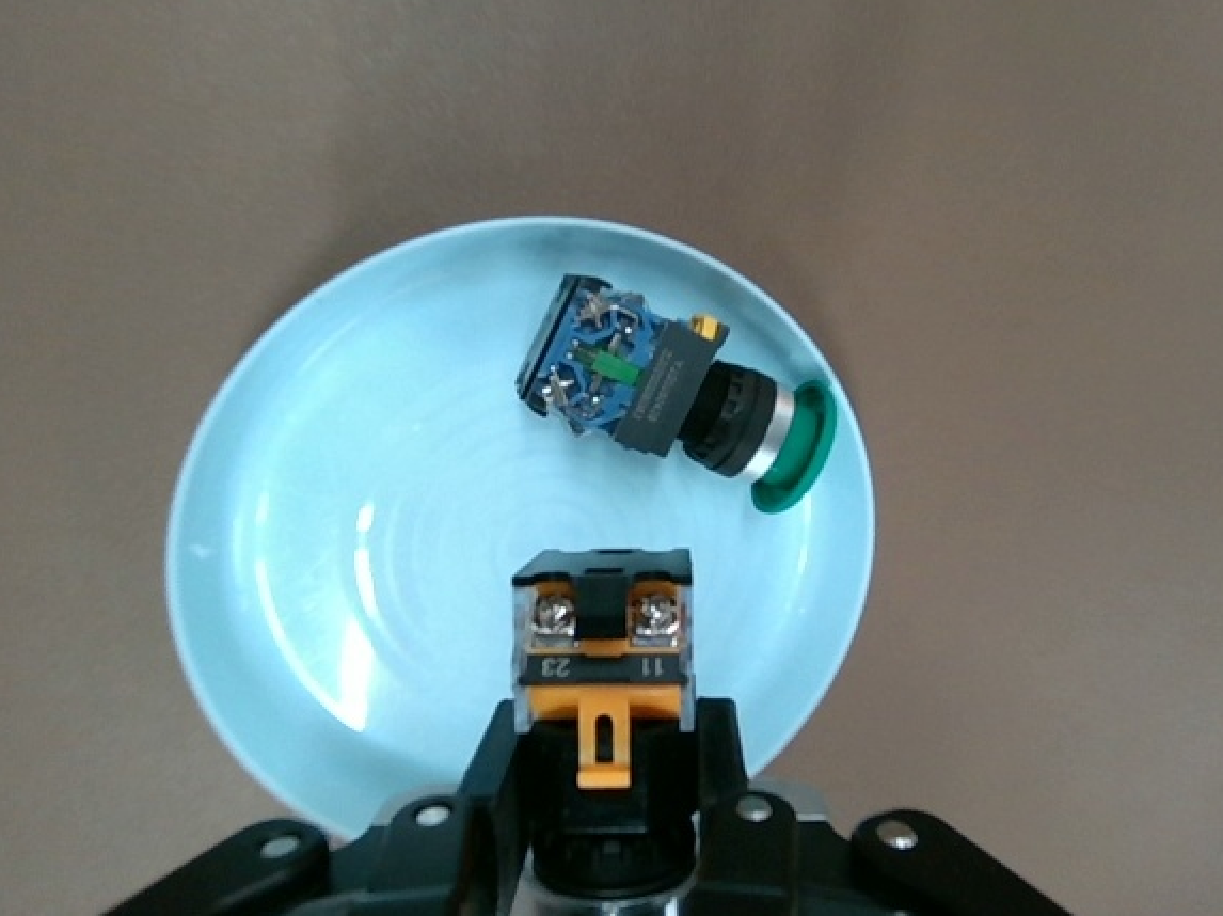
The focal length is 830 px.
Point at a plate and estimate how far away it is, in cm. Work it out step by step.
Position in the image: (370, 483)
Edges: (167, 568), (864, 458)
Size in the image = sqrt((864 - 167)^2 + (568 - 458)^2) = 706 px
Actual size: about 18.0 cm
Distance from the camera = focal length * actual size / size in the image = 830 * 18.0 / 706 = 21.2 cm
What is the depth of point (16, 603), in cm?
20.6
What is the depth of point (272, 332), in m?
0.187
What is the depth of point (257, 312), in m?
0.204
